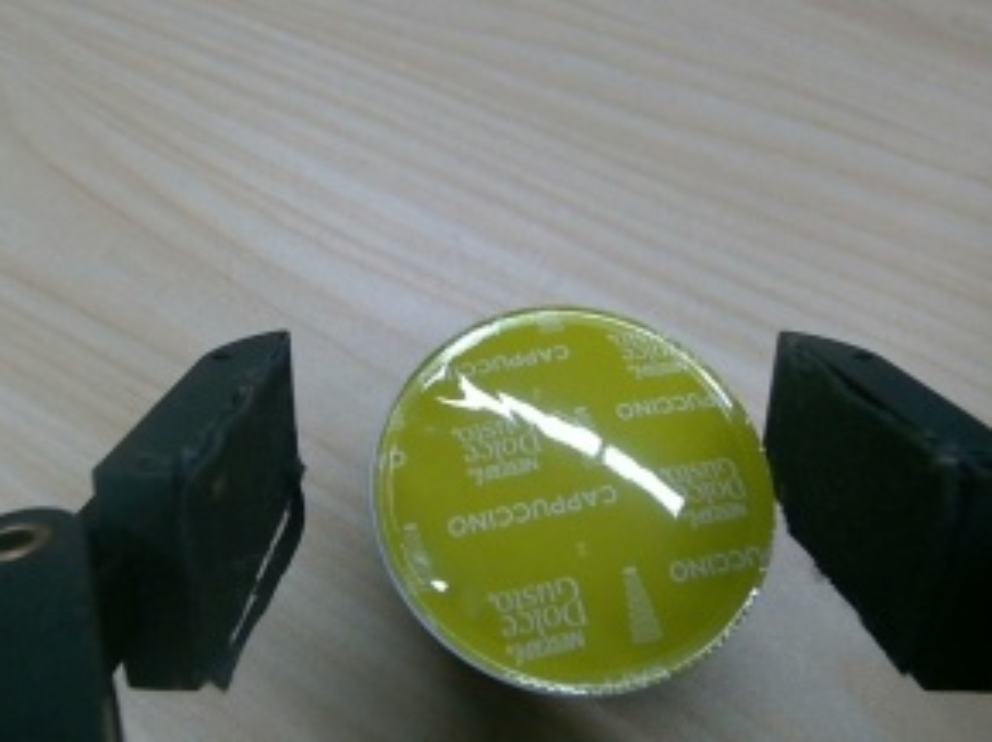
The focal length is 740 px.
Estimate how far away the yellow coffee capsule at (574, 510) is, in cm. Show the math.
True size ≈ 5.0 cm
Edges: (574, 309), (574, 692)
Size in the image = 692 − 309 = 383 px
Distance = focal length × true size ÷ size in the image = 740 × 5.0 ÷ 383 = 9.7 cm
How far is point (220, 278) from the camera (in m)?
0.158
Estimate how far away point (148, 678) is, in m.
0.070
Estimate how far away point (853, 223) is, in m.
0.171
